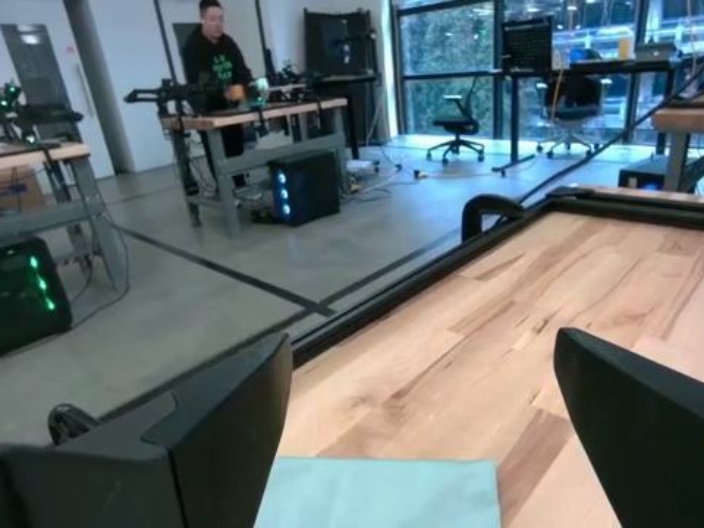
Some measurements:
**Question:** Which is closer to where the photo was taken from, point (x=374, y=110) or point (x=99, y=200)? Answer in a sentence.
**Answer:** Point (x=99, y=200) is closer.

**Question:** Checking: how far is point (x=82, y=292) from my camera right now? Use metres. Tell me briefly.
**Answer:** About 2.86 m.

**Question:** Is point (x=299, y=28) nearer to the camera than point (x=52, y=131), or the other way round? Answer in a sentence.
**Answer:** The closer one is point (x=52, y=131).

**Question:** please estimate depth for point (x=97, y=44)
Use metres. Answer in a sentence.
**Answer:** That's 4.88 m.

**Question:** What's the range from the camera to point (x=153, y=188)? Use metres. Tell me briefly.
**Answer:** Roughly 5.06 m.

